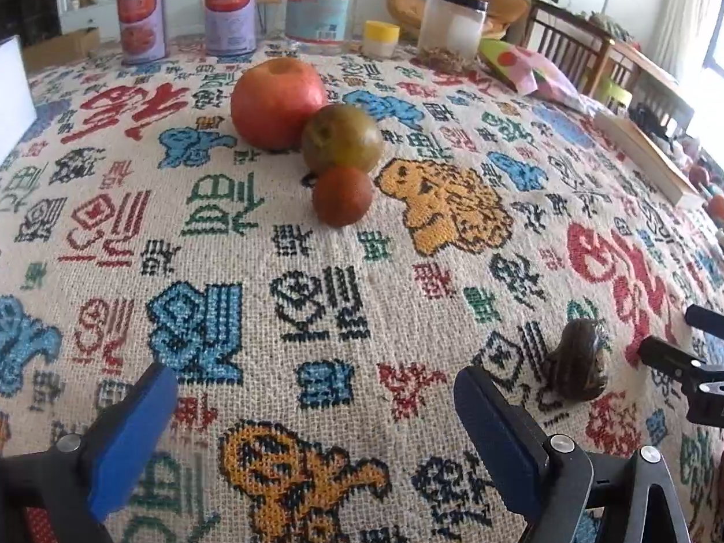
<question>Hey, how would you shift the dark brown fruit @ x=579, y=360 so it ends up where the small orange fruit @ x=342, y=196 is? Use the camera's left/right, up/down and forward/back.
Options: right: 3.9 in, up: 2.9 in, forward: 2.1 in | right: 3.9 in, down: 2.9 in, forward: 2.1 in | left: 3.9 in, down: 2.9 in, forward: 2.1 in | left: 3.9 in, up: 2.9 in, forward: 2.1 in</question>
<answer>left: 3.9 in, up: 2.9 in, forward: 2.1 in</answer>
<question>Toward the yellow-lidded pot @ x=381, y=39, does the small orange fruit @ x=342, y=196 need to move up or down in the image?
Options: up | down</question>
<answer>up</answer>
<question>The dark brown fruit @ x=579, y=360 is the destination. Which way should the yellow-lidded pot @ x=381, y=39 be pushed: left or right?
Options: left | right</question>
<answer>right</answer>
